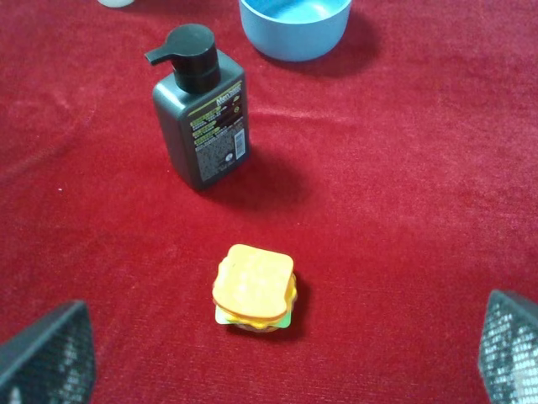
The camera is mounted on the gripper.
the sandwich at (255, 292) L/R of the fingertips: left
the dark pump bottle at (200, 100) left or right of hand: left
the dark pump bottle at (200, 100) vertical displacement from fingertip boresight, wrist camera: up 7mm
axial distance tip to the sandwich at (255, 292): 201mm
